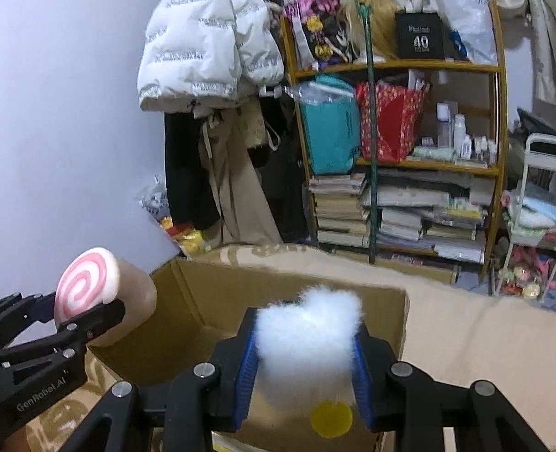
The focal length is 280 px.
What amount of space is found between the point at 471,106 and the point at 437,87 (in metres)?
0.15

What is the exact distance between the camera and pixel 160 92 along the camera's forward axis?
0.62m

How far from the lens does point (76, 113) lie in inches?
32.70

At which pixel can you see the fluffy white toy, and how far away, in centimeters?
[306, 346], 9.5 centimeters

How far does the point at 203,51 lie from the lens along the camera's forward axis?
64.0cm

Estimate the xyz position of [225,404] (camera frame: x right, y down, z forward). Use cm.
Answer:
(-1.5, 4.7, 6.3)

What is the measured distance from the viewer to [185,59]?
24.93 inches

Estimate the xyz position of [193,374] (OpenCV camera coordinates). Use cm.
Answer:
(-2.6, 4.3, 7.2)

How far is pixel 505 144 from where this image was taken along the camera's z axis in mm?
601

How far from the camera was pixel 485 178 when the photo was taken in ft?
2.41

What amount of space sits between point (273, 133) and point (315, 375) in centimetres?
106.5

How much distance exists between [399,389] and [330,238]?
1.03 meters

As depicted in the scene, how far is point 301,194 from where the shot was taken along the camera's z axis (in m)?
1.11

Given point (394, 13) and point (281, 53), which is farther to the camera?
point (281, 53)

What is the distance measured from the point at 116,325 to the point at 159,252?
3.786ft

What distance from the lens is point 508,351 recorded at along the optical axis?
0.695ft

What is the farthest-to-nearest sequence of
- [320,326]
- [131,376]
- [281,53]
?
[281,53] > [131,376] > [320,326]

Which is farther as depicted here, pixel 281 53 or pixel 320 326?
pixel 281 53
